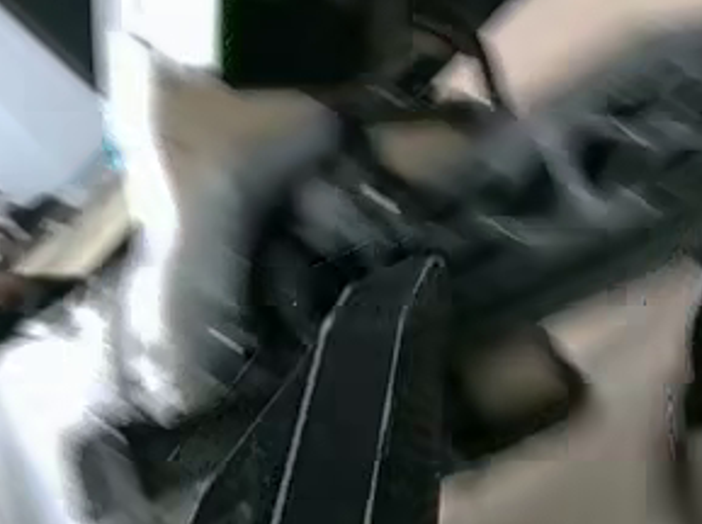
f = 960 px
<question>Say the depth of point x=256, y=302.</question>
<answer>149 millimetres</answer>
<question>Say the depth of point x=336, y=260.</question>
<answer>137 millimetres</answer>
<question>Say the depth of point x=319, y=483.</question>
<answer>66 millimetres</answer>
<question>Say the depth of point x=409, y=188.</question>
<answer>127 millimetres</answer>
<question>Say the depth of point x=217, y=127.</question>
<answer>172 millimetres</answer>
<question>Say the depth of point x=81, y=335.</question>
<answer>211 millimetres</answer>
